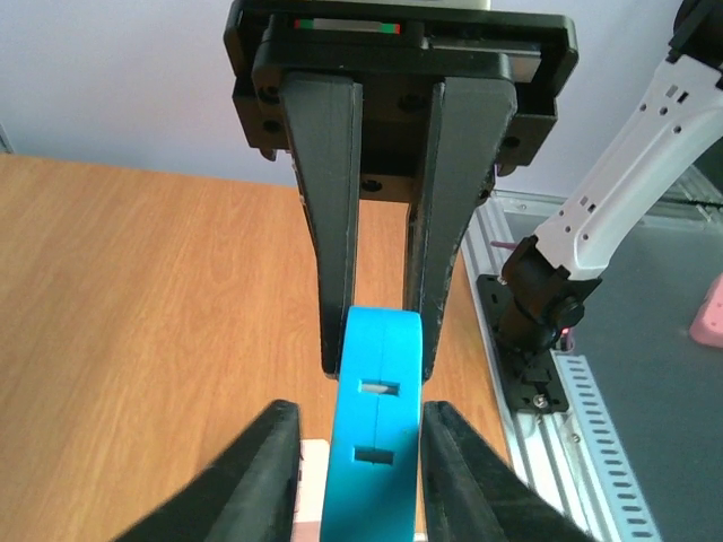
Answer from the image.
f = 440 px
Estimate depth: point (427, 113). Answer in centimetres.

From where the picture was taken, point (427, 113) is about 12.7 cm away.

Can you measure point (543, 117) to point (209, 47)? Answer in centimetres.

Point (209, 47) lies at a distance from point (543, 117) of about 56.2 cm.

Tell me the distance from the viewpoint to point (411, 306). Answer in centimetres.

Along the camera's viewing axis, point (411, 306) is 11.7 cm out.

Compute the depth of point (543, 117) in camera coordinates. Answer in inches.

From where the picture was taken, point (543, 117) is about 5.7 in away.

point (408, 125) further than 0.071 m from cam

yes

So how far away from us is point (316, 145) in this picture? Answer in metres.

The z-distance from the camera to point (316, 145) is 0.114 m.

